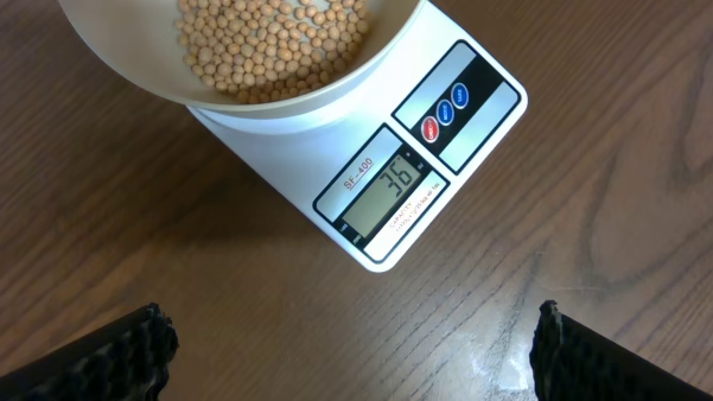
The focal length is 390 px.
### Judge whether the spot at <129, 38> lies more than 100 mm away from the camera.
Yes

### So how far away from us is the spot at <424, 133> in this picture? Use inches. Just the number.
9.5

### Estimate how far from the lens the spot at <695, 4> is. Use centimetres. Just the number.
26.9

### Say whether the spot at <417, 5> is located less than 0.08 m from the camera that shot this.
No

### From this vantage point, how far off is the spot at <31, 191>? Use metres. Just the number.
0.253

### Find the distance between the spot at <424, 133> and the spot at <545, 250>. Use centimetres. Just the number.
11.1

